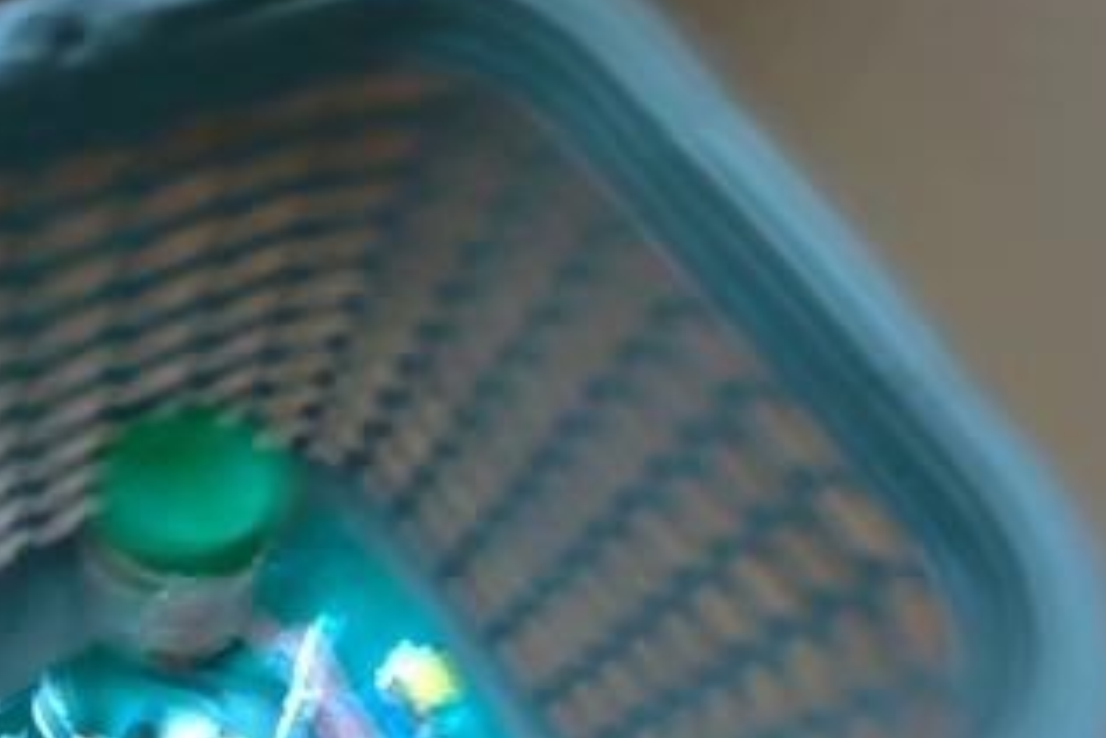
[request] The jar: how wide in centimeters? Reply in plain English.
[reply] About 5.7 cm, judging by the image.
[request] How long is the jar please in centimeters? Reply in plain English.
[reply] close to 9.4 cm
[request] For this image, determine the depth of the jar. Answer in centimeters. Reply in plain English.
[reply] It's about 37.9 cm away.
